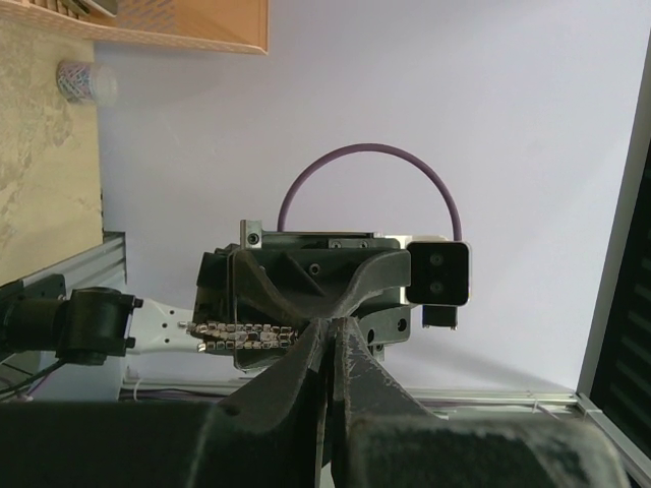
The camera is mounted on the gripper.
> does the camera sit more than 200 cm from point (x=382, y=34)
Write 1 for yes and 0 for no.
0
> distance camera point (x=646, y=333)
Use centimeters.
213.9 cm
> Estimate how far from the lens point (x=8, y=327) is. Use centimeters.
53.2 cm
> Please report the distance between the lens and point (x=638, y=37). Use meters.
0.716 m
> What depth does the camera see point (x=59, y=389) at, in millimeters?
667 mm
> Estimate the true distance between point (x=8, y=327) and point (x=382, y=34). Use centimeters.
67.8 cm
